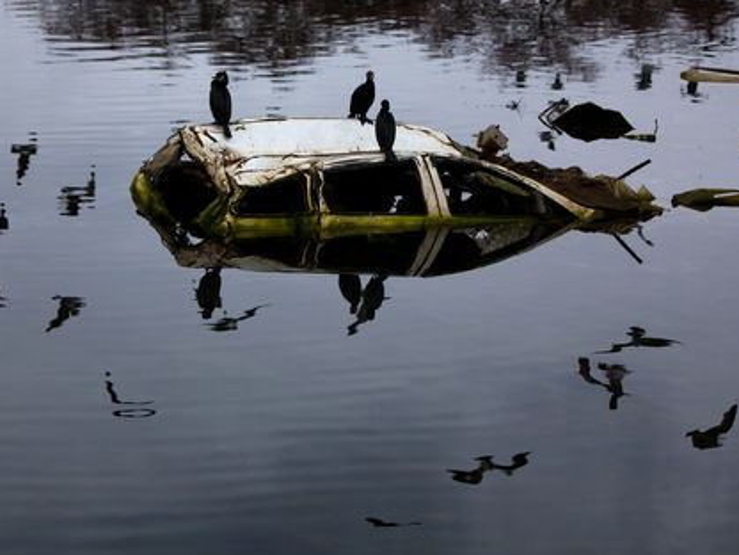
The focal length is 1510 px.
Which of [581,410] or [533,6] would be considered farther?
[533,6]

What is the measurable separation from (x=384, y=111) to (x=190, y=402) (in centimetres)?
570

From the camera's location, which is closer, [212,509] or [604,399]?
[212,509]

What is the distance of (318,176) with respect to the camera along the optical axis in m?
18.3

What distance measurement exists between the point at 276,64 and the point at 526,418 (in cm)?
1741

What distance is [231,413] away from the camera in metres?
14.1

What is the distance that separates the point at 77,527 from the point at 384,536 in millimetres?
2367

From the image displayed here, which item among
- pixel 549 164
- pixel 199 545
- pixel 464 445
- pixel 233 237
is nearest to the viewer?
pixel 199 545

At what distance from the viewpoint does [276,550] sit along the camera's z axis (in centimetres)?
1142

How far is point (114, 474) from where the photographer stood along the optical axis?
41.4 ft

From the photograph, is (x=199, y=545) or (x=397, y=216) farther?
(x=397, y=216)

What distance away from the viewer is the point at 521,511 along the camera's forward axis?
487 inches

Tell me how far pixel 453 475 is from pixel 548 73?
19895mm

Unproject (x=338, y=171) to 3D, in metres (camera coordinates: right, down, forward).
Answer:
(-0.39, -1.33, 19.07)

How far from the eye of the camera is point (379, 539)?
11.7 meters

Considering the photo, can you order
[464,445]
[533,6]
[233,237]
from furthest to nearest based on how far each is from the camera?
1. [533,6]
2. [233,237]
3. [464,445]

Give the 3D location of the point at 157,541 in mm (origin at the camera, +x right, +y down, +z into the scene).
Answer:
(-1605, 1994, 11456)

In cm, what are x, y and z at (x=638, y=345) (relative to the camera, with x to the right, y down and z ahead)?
(296, 75, 1664)

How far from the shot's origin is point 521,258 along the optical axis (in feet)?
63.8

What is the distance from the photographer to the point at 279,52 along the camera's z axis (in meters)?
32.0

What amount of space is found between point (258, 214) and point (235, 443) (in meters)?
5.53

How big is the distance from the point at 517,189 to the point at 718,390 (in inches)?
203

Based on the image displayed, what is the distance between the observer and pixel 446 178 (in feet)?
66.7
